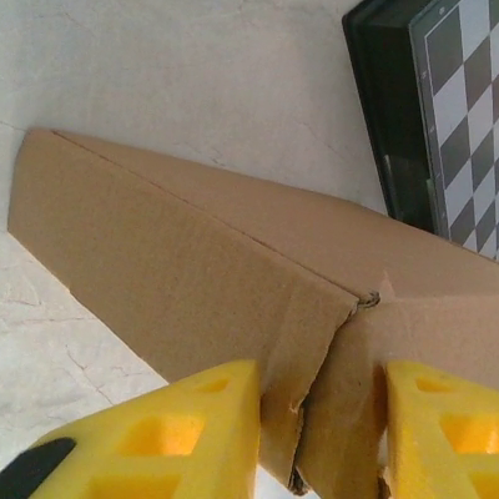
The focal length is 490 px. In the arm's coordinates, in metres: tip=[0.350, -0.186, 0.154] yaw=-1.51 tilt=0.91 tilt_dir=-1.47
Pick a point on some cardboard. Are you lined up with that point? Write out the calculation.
Cardboard: at (211, 267)
Going straight down, the gripper lands at: (306, 378)
Error right in the picture ≈ 0.007 m, ignoring height (the point only appears left of the landing spot because of the viewpoint)
Error up in the picture ≈ 0.010 m
Picture right, in the arm's axes = (cos(yaw), sin(yaw)) = (cos(-1.51), sin(-1.51)) = (0.061, -0.998)
Picture up, in the arm's axes = (-sin(yaw), cos(yaw)) = (0.998, 0.061)
Move = error right · picture right + error up · picture up = 0.007 · (0.061, -0.998) + 0.010 · (0.998, 0.061) = (0.010, -0.006) m
New position = tip + move = (0.350, -0.186) + (0.010, -0.006) = (0.360, -0.192) m
Distance to move = √(0.010² + (-0.006)²) = 0.012 m
Lined up (within 0.02 m)? 0.012 < 0.02, so yes
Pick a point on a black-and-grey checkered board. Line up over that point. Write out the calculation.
Black-and-grey checkered board: at (479, 49)
Going straight down, the gripper lands at: (306, 378)
Error right in the picture ≈ 0.281 m
Error up in the picture ≈ 0.028 m
Picture right, in the arm's axes = (cos(yaw), sin(yaw)) = (cos(-1.51), sin(-1.51)) = (0.061, -0.998)
Picture up, in the arm's axes = (-sin(yaw), cos(yaw)) = (0.998, 0.061)
Move = error right · picture right + error up · picture up = 0.281 · (0.061, -0.998) + 0.028 · (0.998, 0.061) = (0.045, -0.279) m
New position = tip + move = (0.350, -0.186) + (0.045, -0.279) = (0.395, -0.465) m
Distance to move = √(0.045² + (-0.279)²) = 0.283 m
Already lined up (within 0.02 m)? 0.283 ≥ 0.02, so no
